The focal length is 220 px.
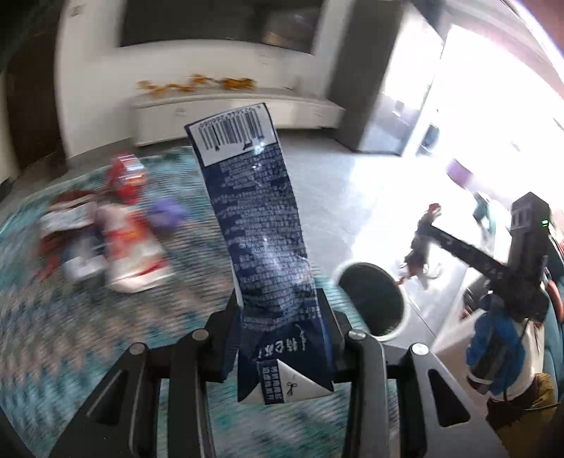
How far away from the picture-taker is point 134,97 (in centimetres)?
97.5

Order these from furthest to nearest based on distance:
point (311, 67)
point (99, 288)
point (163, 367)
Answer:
point (311, 67) > point (99, 288) > point (163, 367)

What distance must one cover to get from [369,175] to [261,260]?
5.968 feet

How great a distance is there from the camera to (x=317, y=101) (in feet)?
5.329

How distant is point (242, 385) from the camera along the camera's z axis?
6.7 cm

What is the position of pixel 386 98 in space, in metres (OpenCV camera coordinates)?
(0.981, -1.274, 1.496)

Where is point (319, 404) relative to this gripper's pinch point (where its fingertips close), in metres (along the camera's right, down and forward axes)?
(0.041, 0.132, 0.036)

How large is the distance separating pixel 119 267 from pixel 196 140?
0.193m

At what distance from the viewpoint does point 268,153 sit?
0.080 meters

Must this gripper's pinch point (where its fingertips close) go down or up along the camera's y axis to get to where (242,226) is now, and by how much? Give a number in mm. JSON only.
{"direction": "up", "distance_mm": 39}

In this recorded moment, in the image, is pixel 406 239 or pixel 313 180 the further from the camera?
pixel 313 180

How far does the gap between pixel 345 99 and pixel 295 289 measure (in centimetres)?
225.5

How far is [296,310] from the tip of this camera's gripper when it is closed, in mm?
51

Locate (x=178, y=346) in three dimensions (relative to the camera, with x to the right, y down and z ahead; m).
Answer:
(-0.037, 0.040, 0.065)

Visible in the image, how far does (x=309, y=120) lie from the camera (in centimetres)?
172.1

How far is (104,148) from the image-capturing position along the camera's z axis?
3.679ft

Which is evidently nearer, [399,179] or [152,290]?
[152,290]

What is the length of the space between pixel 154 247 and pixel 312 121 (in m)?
1.900

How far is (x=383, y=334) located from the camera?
1.536ft

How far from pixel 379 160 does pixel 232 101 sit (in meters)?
1.574

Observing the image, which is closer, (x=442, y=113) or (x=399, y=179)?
(x=399, y=179)

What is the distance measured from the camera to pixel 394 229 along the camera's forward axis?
3.980ft

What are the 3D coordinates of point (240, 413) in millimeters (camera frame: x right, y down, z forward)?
(-35, 162, 149)

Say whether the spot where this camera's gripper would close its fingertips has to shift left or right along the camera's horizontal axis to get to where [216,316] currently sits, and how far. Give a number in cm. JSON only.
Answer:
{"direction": "left", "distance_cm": 2.7}

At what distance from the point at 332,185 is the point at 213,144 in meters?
1.391

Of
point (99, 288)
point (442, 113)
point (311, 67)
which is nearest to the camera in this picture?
point (99, 288)

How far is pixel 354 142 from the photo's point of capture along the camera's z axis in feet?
6.136
